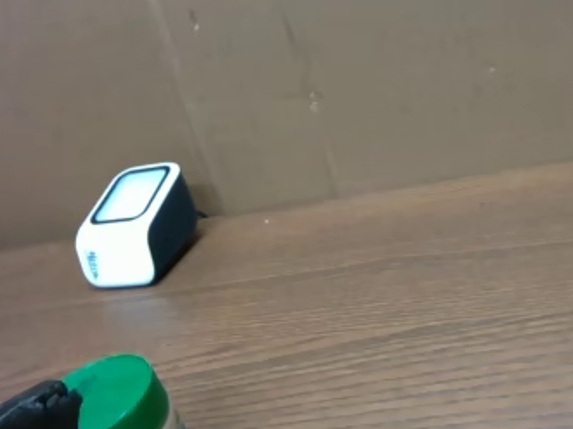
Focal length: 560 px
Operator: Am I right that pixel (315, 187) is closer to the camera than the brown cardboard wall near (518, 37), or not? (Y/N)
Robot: N.
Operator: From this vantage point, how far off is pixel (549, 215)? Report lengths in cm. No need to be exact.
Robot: Around 48 cm.
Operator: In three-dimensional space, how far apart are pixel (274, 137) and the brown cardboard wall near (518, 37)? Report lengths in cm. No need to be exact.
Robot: Around 29 cm, point to point.
